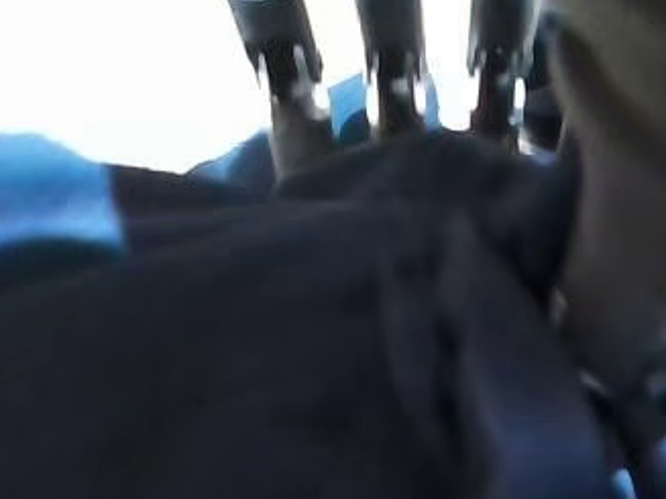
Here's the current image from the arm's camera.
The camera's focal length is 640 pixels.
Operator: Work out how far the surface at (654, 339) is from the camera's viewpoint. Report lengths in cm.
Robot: about 8.7 centimeters
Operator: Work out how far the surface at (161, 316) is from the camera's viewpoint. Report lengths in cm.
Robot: about 10.5 centimeters
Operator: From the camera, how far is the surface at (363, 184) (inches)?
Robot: about 4.7 inches
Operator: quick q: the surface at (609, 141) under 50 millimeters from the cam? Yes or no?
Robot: no
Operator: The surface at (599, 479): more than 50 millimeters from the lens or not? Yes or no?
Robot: yes
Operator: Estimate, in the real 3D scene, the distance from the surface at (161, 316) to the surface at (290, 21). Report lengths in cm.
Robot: about 6.0 centimeters
